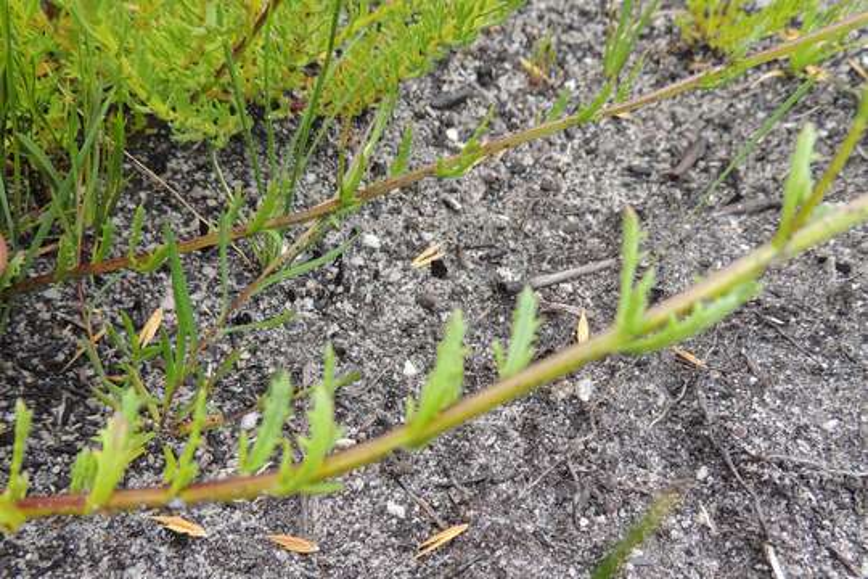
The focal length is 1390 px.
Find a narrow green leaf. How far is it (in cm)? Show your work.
Location: (439, 380)
Edge pixels: (413, 446), (460, 311)
Span in pixels = √((460 − 413)² + (446 − 311)²) = 143 px
Actual span ≈ 1.7 cm
Distance from the camera = focal length × actual span ÷ span in pixels = 1390 × 1.7 ÷ 143 = 16.5 cm
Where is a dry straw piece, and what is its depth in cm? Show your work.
Location: (180, 526)
Edge pixels: (148, 517), (206, 534)
Span in pixels = √((206 − 148)² + (534 − 517)²) = 60 px
Actual span ≈ 1.1 cm
Distance from the camera = focal length × actual span ÷ span in pixels = 1390 × 1.1 ÷ 60 = 25.5 cm
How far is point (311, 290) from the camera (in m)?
0.302
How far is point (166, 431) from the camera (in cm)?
26.9
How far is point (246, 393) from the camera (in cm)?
28.1
